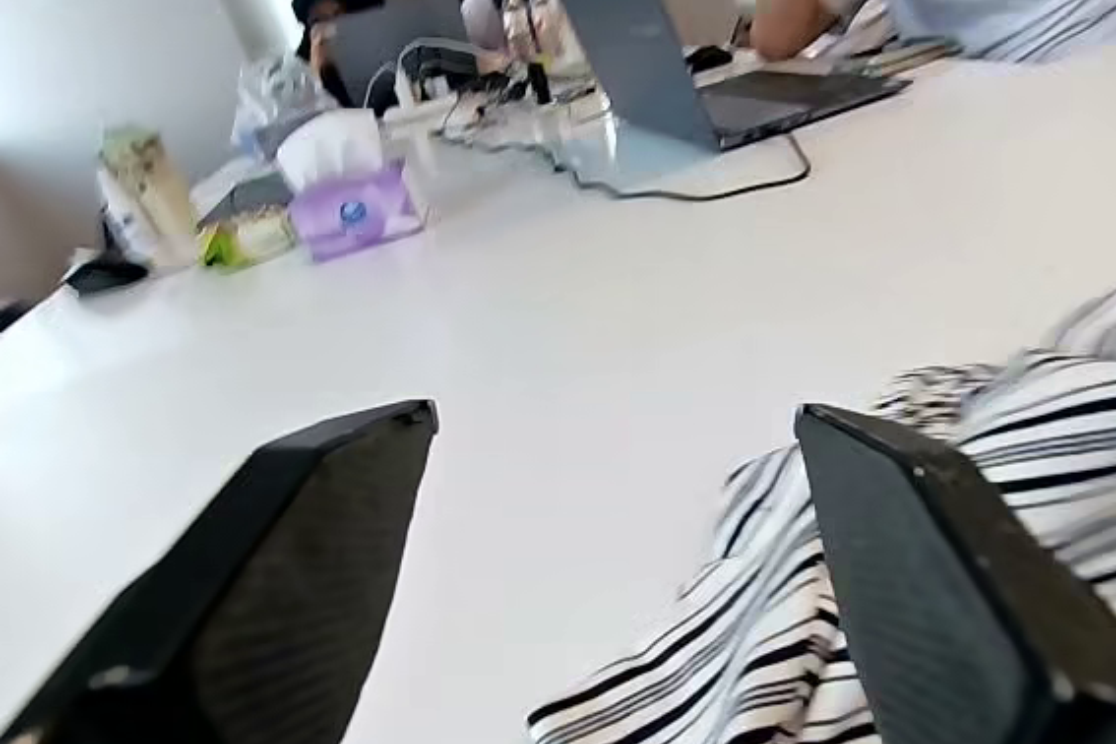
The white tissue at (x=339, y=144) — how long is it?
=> 10.3 cm
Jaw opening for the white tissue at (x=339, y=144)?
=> 6.3 cm
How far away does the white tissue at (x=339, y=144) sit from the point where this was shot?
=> 60.2 cm
